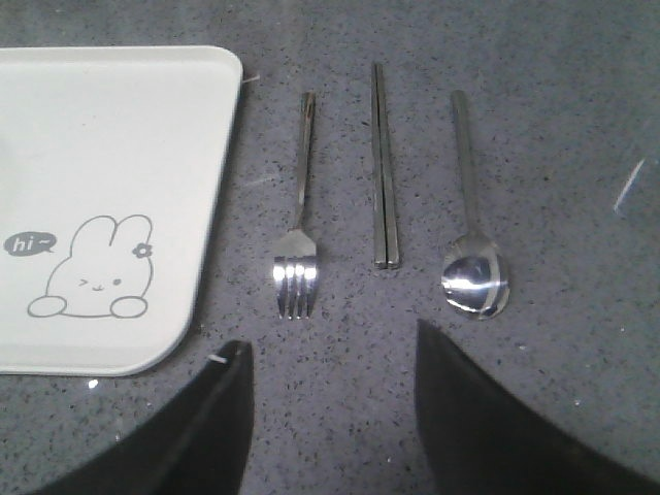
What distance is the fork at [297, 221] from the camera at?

12.4in.

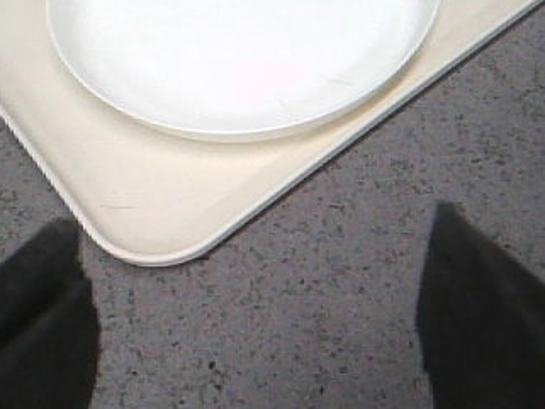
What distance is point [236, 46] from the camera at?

14.7in.

